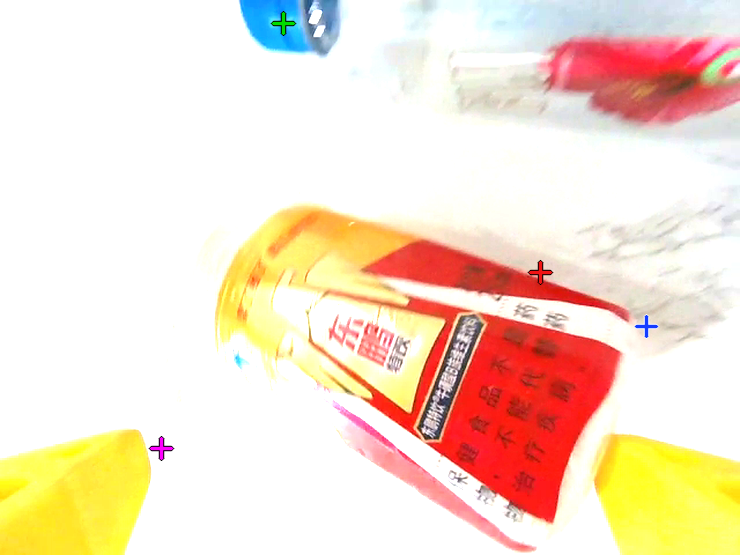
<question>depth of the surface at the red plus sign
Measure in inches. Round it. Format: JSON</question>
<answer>{"value_in": 6}</answer>
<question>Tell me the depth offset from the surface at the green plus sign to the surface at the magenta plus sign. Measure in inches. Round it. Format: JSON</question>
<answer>{"value_in": 2}</answer>
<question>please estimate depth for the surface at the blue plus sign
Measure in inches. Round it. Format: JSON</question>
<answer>{"value_in": 5}</answer>
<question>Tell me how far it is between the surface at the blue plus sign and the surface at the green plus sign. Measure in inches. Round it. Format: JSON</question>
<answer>{"value_in": 6}</answer>
